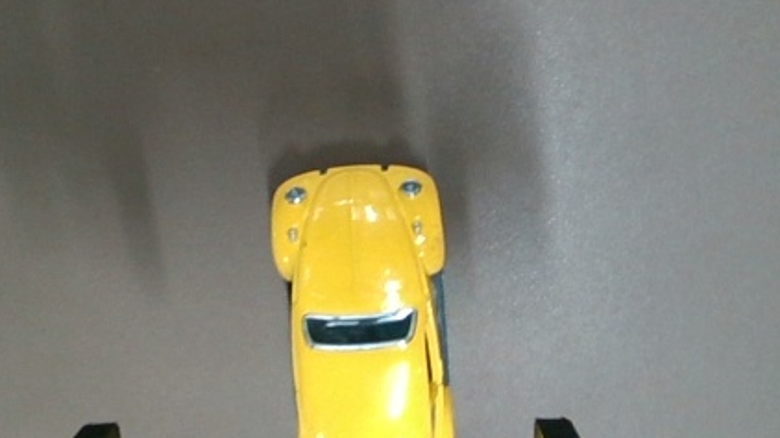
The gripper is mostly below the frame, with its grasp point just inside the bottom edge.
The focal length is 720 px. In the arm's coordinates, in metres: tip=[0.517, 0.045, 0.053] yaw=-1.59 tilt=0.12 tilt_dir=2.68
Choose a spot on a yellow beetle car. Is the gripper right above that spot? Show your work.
Yellow beetle car: at (363, 331)
Where the gripper would land: (336, 403)
Offset right in the picture ~ 0.008 m
Offset up in the picture ~ 0.018 m
Picture right, in the arm's axes = (cos(yaw), sin(yaw)) = (cos(-1.59), sin(-1.59)) = (-0.019, -1.000)
Picture up, in the arm's axes = (-sin(yaw), cos(yaw)) = (1.000, -0.019)
Move = offset right * picture right + offset up * picture up = 0.008 * (-0.019, -1.000) + 0.018 * (1.000, -0.019) = (0.018, -0.008) m
New position = tip + move = (0.517, 0.045) + (0.018, -0.008) = (0.535, 0.037) m
Length of the move = sqrt(0.018**2 + (-0.008)**2) = 0.01970 m
Lined up (within 0.02 m)? 0.01970 < 0.02, so yes
